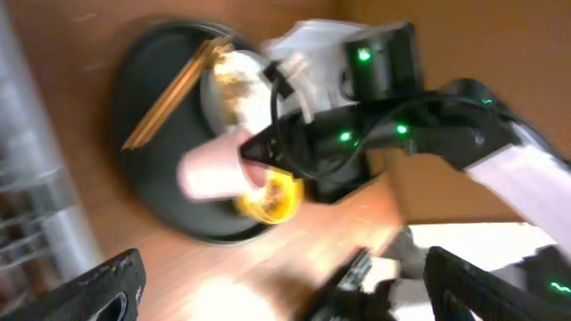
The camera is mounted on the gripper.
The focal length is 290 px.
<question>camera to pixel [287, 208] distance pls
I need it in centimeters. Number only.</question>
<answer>50.6</answer>
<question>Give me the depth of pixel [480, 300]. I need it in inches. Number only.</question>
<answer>2.7</answer>
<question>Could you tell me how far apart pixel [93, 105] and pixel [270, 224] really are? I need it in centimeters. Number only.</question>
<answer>31.7</answer>
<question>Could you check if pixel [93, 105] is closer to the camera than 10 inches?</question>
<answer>no</answer>
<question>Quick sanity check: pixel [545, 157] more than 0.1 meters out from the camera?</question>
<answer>yes</answer>
